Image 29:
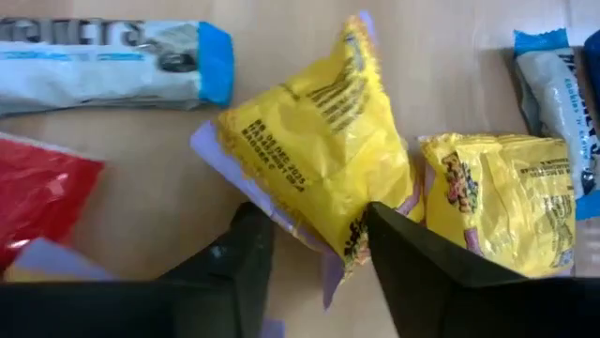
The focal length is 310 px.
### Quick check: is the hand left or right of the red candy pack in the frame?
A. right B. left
A.

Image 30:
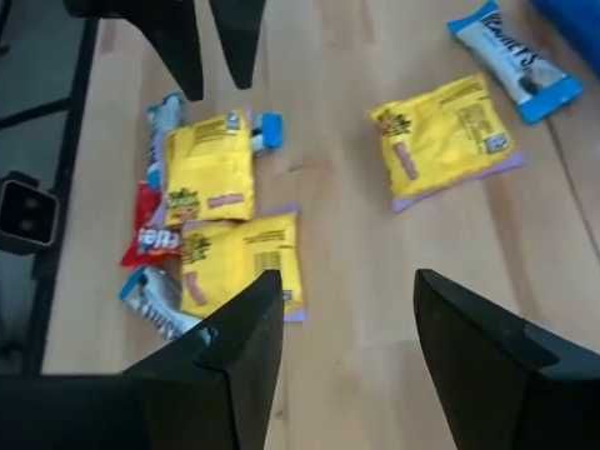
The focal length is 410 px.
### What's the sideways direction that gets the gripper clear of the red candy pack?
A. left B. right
B.

